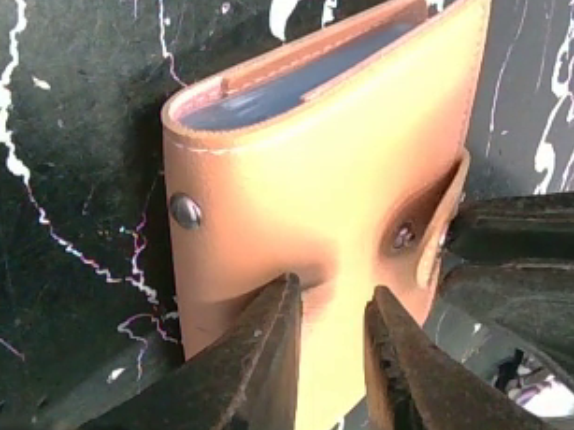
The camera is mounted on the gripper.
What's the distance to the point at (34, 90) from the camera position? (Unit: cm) Approximately 10.0 centimeters.
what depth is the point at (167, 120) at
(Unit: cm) Approximately 11.3 centimeters.
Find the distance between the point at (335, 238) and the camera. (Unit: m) Approximately 0.145 meters.
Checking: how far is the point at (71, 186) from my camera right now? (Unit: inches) Approximately 4.5 inches.
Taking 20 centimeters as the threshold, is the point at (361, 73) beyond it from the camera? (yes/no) No.
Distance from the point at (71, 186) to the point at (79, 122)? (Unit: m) Approximately 0.011 meters.
